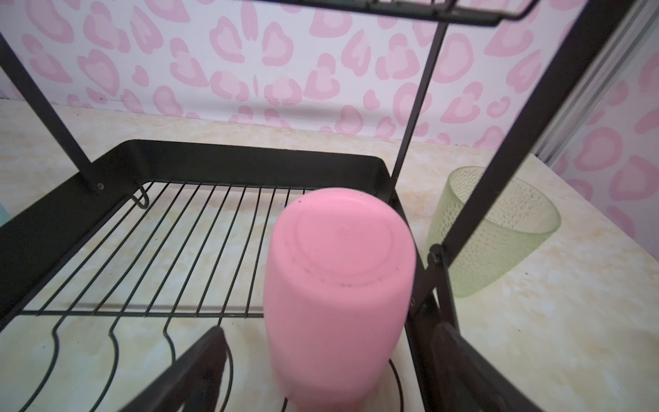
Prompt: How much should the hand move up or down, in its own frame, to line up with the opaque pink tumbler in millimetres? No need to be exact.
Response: 34 mm up

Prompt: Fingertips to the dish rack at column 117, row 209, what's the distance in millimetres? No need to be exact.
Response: 261 mm

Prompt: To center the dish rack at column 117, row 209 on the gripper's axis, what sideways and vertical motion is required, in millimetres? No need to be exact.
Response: 212 mm to the left, 20 mm down

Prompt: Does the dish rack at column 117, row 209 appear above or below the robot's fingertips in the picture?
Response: above

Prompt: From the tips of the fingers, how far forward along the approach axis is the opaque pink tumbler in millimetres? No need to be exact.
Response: 7 mm

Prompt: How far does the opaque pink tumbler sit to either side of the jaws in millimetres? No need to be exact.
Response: 6 mm to the right

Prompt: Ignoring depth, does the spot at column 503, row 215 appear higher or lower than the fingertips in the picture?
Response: higher

